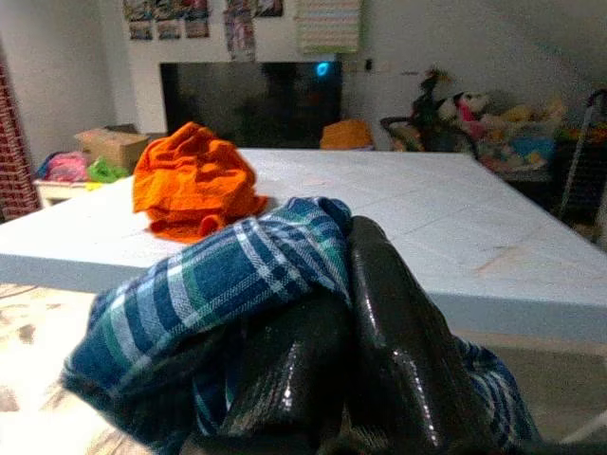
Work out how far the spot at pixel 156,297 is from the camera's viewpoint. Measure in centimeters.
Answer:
The depth is 6.9 cm.
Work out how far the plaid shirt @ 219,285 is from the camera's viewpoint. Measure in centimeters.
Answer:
The depth is 6.6 cm.
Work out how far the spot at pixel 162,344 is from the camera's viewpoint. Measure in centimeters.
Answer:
The depth is 6.7 cm.
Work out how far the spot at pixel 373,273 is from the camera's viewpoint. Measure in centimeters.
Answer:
The depth is 6.9 cm.
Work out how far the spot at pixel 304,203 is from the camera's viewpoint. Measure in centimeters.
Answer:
The depth is 9.2 cm.
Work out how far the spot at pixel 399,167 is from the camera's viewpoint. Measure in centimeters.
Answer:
The depth is 91.6 cm.
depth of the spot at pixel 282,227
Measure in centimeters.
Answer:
7.6 cm.
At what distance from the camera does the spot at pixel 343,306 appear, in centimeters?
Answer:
Depth: 6.5 cm.
